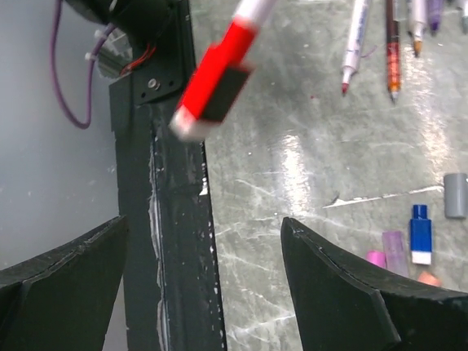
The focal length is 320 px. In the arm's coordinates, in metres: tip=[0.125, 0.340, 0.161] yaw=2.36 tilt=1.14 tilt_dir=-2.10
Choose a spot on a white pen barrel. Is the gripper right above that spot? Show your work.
White pen barrel: at (254, 7)
Where the gripper would land: (293, 236)
Offset right in the picture ≈ 0.050 m, after correcting for the viewing angle (in raw pixels, the point is left of the landing spot)
Offset up in the picture ≈ 0.054 m
Picture right, in the arm's axes = (cos(yaw), sin(yaw)) = (cos(2.36), sin(2.36)) = (-0.710, 0.704)
Picture up, in the arm's axes = (-sin(yaw), cos(yaw)) = (-0.704, -0.710)
Move = offset right × picture right + offset up × picture up = 0.050 × (-0.710, 0.704) + 0.054 × (-0.704, -0.710) = (-0.074, -0.003) m
Target = tip + move = (0.125, 0.340) + (-0.074, -0.003) = (0.051, 0.337) m
Distance to move = √((-0.074)² + (-0.003)²) = 0.074 m
Lined up (within 0.02 m)? 0.074 ≥ 0.02, so no
